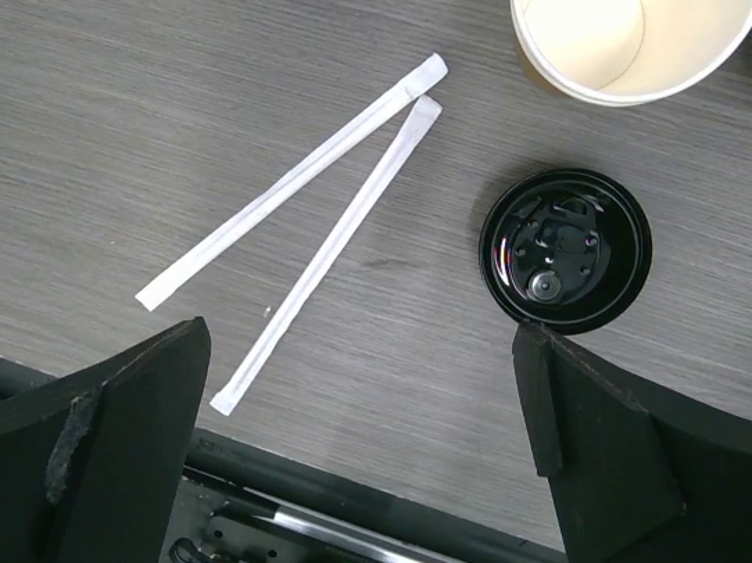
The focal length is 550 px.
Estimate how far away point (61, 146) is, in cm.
34.3
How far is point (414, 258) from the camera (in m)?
0.330
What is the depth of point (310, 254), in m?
0.337
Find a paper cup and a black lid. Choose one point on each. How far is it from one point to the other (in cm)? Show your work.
Paper cup: pixel (625, 20), depth ~ 27.9 cm
Black lid: pixel (566, 237), depth ~ 30.3 cm
Difference across the image ~ 11.4 cm
Depth difference = 30.3 - 27.9 = 2.4 cm
Total distance = sqrt(difference across the image**2 + depth difference**2) = sqrt(11.4**2 + 2.4**2) = 11.6 cm
